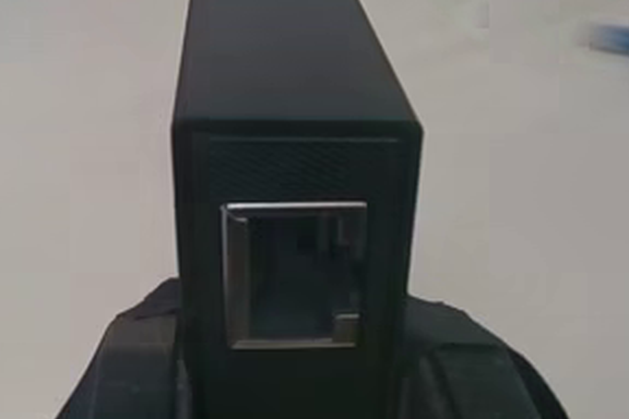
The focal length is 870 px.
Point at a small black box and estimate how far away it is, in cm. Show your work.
Pixel: (293, 129)
Endpoints: (184, 290), (405, 290)
Size in pixels = 405 - 184 = 221 px
Physical size: about 1.9 cm
Depth = focal length * physical size / size in pixels = 870 * 1.9 / 221 = 7.5 cm
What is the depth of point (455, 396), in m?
0.070
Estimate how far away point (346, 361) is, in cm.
7.6
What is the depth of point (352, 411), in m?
0.078
